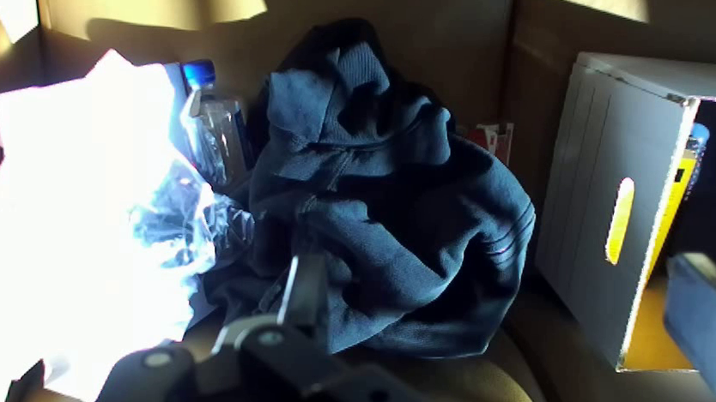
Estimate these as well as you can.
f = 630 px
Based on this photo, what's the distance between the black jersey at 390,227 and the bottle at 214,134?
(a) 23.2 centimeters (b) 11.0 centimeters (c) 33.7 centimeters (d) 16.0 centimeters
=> (a) 23.2 centimeters
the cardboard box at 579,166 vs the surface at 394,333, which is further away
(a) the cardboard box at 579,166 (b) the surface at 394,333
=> (a) the cardboard box at 579,166
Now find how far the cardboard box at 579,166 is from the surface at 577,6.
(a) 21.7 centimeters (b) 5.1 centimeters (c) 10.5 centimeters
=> (a) 21.7 centimeters
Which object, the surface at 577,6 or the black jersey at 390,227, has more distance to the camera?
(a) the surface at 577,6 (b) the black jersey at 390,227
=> (a) the surface at 577,6
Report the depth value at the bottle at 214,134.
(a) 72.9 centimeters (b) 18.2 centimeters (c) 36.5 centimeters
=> (a) 72.9 centimeters
